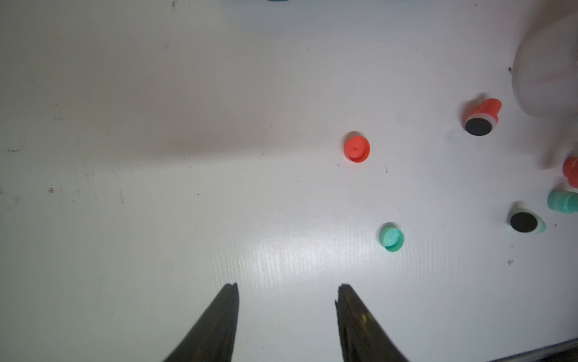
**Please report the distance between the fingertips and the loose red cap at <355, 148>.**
0.163m.

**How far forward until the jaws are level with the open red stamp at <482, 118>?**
0.156m.

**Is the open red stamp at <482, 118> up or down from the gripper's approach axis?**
Up.

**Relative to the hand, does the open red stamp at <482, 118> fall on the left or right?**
Right.

